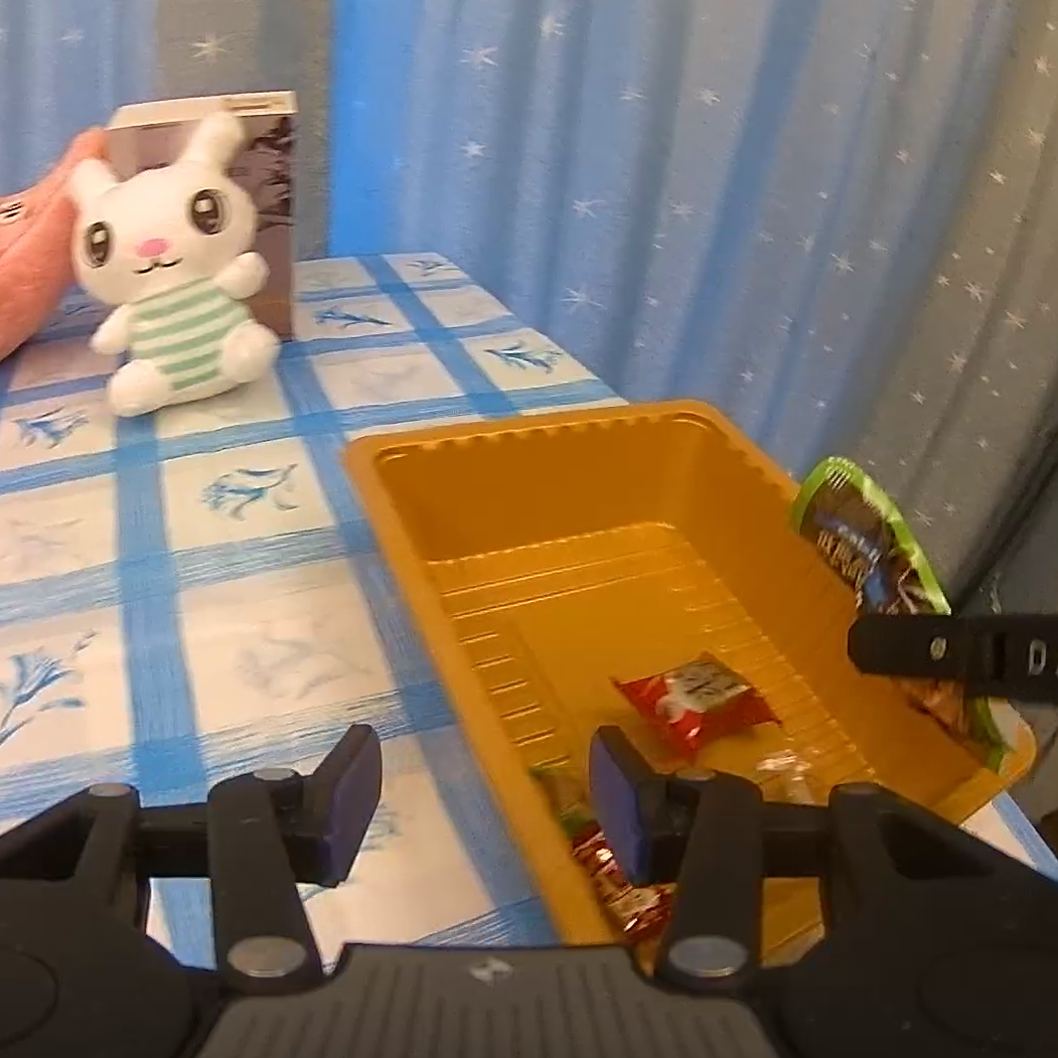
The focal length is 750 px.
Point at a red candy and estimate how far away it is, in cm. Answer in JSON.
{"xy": [696, 704], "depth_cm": 29.7}
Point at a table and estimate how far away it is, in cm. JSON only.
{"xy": [127, 568], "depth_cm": 35.8}
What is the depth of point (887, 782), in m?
0.307
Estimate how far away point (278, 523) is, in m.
0.396
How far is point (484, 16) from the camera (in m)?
0.603
